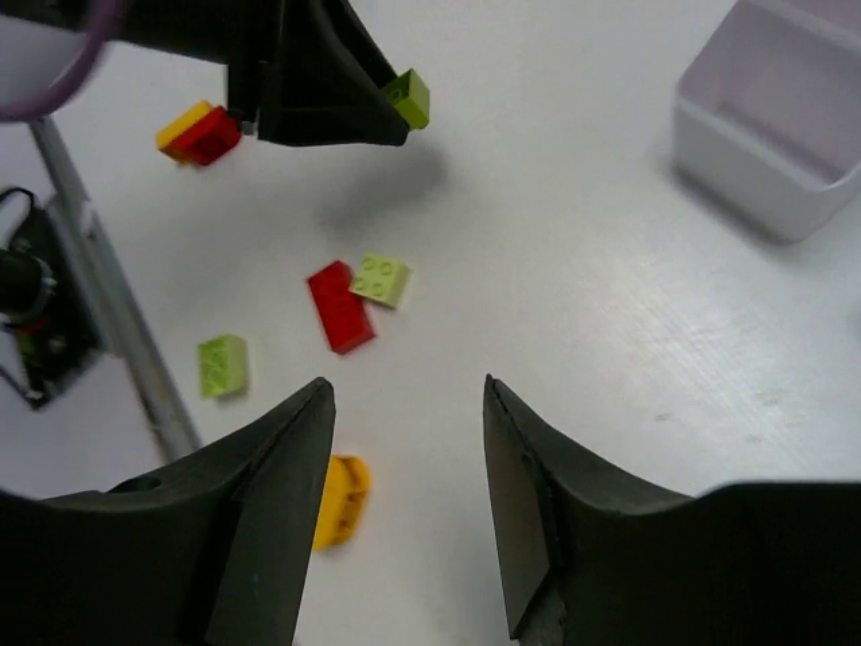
<question>Which side of centre, left or right, is the only one the part of the white bin located at (770, 94) is present in?
A) right
B) left</question>
<answer>A</answer>
<question>If the photo is revealed on screen with an upward wipe, which of the red lego located at (342, 312) or the yellow lego located at (347, 477) shows up first?
A) the red lego
B) the yellow lego</question>
<answer>B</answer>
